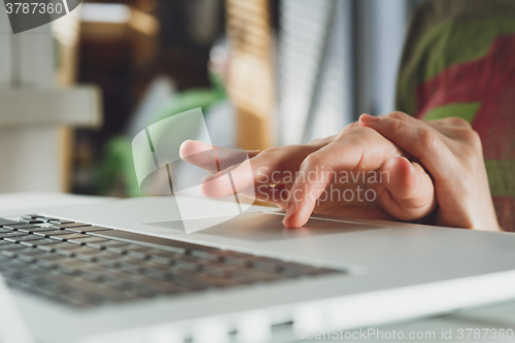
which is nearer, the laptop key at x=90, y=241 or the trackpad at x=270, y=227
The laptop key.
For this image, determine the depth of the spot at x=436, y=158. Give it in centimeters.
42.9 cm.
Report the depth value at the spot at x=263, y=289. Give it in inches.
10.4 in.
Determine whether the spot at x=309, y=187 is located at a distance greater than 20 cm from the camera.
Yep.
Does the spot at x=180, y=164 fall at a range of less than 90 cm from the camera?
Yep.
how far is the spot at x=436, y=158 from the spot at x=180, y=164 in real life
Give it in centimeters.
14.6 cm.
